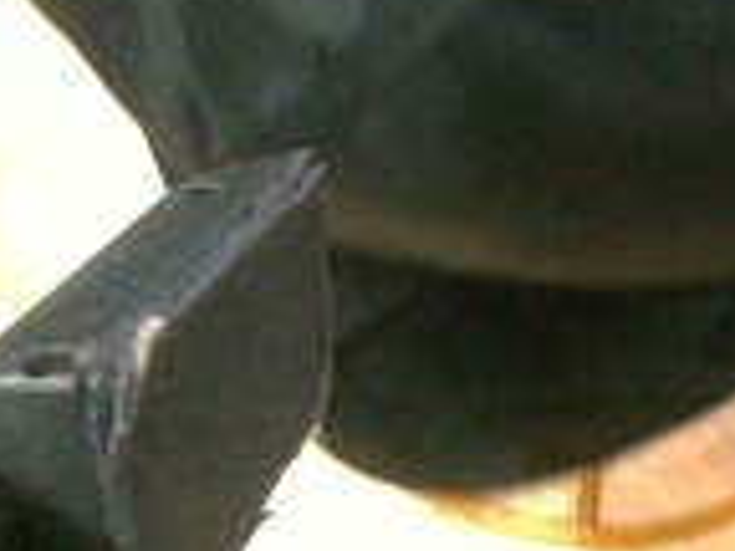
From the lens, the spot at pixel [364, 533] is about 30.1 cm away.
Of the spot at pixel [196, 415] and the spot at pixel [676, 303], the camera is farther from the spot at pixel [676, 303].
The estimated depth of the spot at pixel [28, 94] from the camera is 43.3 cm.
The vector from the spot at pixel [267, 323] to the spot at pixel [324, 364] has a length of 1.3 cm.
